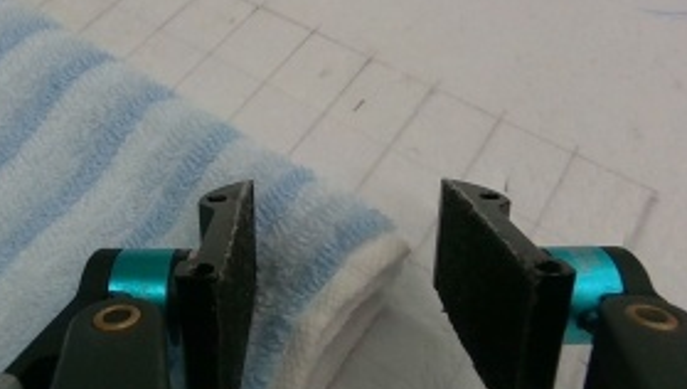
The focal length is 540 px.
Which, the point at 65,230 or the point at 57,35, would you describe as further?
the point at 57,35

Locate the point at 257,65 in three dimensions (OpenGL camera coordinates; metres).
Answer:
(-0.025, 0.036, -0.150)

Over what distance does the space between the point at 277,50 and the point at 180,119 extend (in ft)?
0.188

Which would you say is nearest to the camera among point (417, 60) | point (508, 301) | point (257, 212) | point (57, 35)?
point (508, 301)

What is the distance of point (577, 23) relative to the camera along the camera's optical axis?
0.164 metres

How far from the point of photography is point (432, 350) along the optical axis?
0.111 m

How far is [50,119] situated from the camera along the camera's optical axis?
0.109 metres

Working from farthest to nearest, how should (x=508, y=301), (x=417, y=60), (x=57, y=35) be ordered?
(x=417, y=60) > (x=57, y=35) > (x=508, y=301)

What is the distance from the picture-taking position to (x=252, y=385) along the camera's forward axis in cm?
8.4

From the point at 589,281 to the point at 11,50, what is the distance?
13.2cm

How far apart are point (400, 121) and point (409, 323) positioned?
54 millimetres

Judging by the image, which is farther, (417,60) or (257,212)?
(417,60)

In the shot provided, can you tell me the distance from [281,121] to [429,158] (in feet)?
0.128

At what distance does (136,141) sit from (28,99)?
3.3 cm

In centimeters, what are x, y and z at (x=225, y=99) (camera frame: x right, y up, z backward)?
(-3.2, 2.6, -14.3)

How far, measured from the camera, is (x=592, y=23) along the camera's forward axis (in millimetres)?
165

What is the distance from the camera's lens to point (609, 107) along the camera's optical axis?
148 mm

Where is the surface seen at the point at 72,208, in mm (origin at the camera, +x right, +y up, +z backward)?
(-54, -3, -101)

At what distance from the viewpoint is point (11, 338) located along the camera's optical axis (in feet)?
0.295

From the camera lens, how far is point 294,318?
87 mm

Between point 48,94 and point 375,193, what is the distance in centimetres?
7.8

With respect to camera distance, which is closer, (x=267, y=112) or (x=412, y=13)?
(x=267, y=112)

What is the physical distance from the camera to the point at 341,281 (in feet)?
0.292
